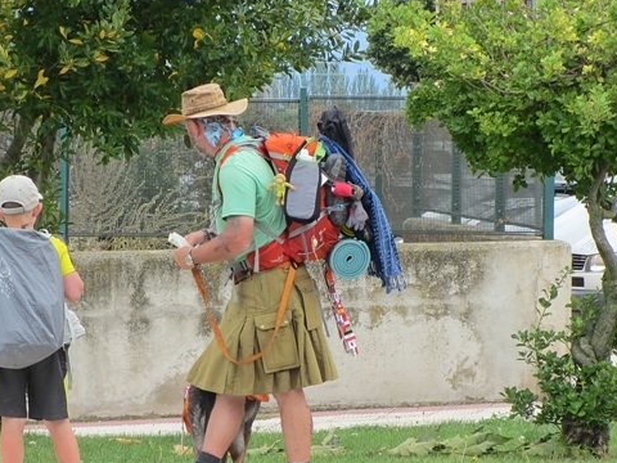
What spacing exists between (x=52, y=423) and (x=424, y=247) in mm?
13843

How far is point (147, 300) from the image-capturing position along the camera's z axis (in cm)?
2681

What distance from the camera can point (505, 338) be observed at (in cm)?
2778

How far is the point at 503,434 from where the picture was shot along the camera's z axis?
20.8 metres

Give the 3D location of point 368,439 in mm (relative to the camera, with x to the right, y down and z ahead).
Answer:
(418, 1452, 21563)

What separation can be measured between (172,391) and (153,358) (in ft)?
1.15

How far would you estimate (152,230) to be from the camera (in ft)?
90.0

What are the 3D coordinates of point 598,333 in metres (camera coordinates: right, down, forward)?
(1.72, 0.61, 18.34)

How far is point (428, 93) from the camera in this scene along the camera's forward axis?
60.1 feet

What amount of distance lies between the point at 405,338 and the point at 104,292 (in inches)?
111

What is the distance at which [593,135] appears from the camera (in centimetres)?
1705

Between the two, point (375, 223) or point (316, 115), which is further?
point (316, 115)

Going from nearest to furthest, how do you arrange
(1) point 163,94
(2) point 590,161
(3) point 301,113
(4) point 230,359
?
(4) point 230,359, (2) point 590,161, (1) point 163,94, (3) point 301,113

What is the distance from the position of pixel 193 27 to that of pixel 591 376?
4078 millimetres

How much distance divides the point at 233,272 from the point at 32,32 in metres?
6.25

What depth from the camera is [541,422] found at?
1850 centimetres

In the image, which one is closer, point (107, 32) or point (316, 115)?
point (107, 32)

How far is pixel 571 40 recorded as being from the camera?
16956mm

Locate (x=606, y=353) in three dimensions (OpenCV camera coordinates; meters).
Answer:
(1.77, 0.72, 18.31)

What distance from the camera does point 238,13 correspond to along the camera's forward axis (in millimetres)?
20886

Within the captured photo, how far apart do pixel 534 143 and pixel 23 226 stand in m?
4.86

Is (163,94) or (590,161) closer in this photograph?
(590,161)

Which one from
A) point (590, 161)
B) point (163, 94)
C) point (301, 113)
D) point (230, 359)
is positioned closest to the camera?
point (230, 359)
